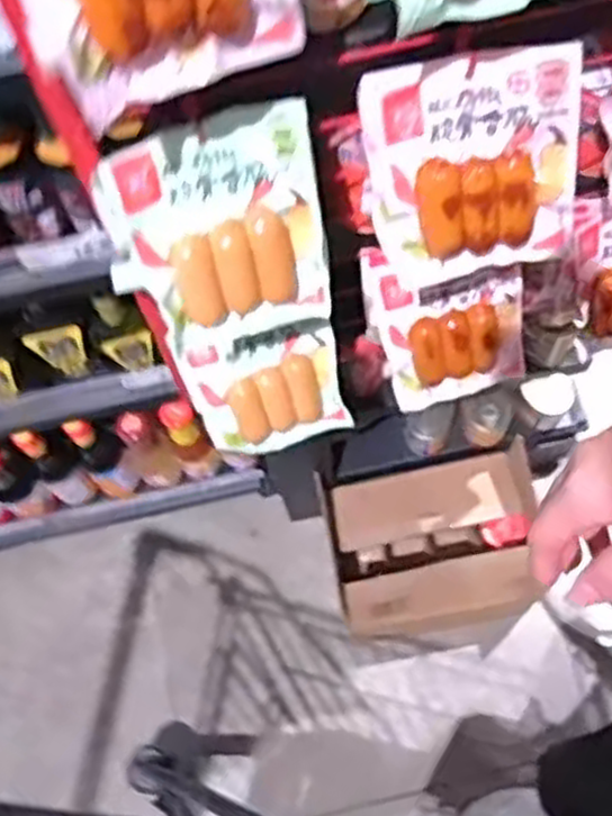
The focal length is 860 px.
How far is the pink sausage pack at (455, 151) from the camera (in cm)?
56.2
